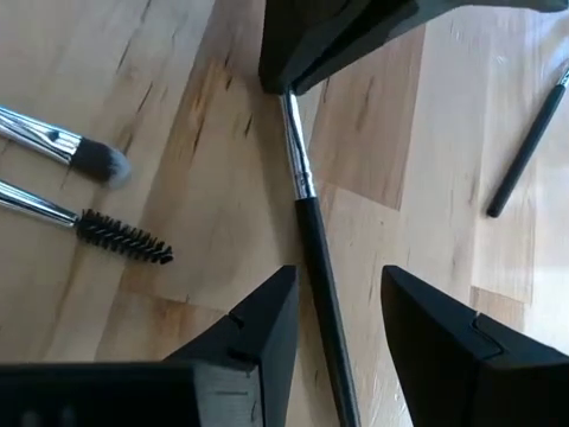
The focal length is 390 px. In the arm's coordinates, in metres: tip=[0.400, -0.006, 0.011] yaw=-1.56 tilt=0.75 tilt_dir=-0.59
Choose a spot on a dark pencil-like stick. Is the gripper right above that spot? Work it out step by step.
Dark pencil-like stick: pixel (526, 142)
Going straight down, the gripper lands at: (317, 283)
Error right in the picture ≈ 0.124 m
Error up in the picture ≈ 0.076 m
Picture right, in the arm's axes = (cos(yaw), sin(yaw)) = (cos(-1.56), sin(-1.56)) = (0.011, -1.000)
Picture up, in the arm's axes = (-sin(yaw), cos(yaw)) = (1.000, 0.011)
Move = error right · picture right + error up · picture up = 0.124 · (0.011, -1.000) + 0.076 · (1.000, 0.011) = (0.077, -0.123) m
New position = tip + move = (0.400, -0.006) + (0.077, -0.123) = (0.477, -0.129) m
Length of the move = √(0.077² + (-0.123)²) = 0.145 m
Lined up (within 0.02 m)? 0.145 ≥ 0.02, so no
